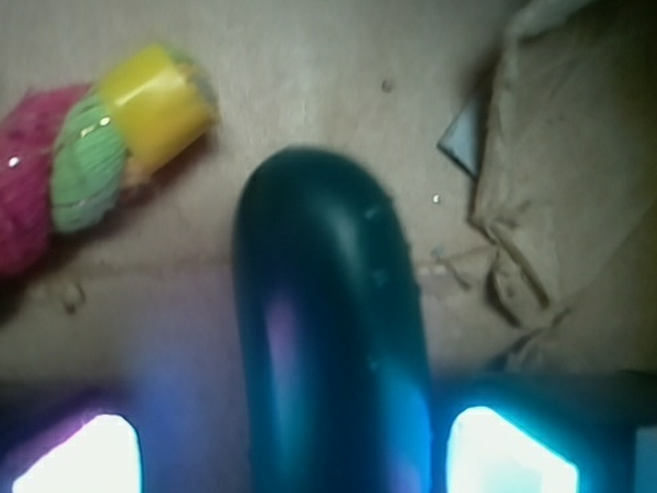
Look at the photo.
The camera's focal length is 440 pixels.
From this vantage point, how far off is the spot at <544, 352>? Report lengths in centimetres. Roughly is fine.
Around 8 centimetres.

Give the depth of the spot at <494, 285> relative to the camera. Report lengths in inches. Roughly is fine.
Around 3 inches.

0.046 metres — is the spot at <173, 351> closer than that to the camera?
No.

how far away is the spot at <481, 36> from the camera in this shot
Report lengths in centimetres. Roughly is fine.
Around 7 centimetres.

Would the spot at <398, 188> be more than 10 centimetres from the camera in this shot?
No.

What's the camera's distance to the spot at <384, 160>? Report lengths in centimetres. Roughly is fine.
Around 7 centimetres.

